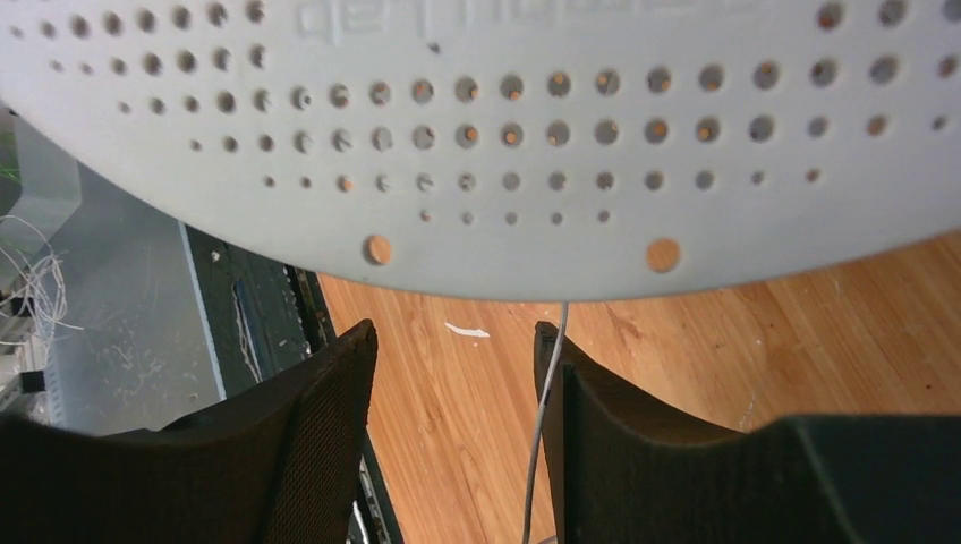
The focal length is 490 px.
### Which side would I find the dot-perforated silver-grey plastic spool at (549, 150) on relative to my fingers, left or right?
Should be right.

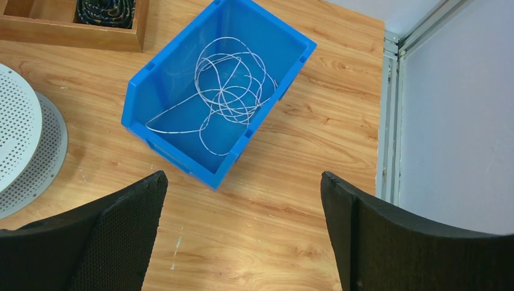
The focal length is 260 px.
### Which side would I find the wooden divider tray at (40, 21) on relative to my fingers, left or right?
Should be left.

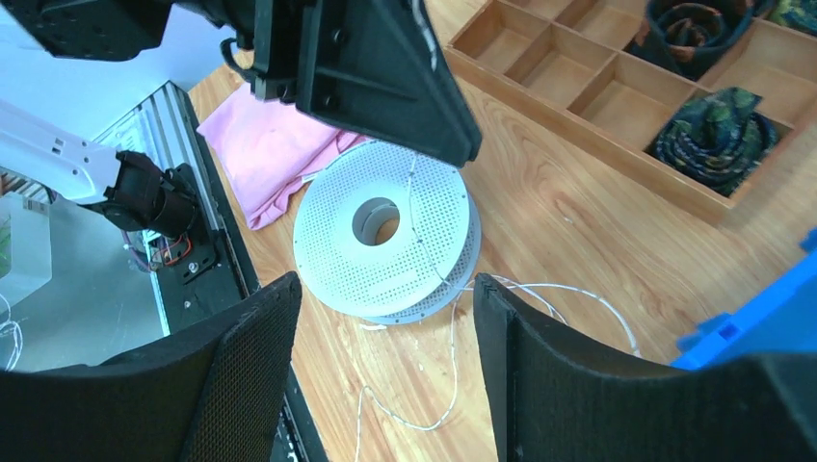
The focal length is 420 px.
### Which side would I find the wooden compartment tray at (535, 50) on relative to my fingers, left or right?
Should be right.

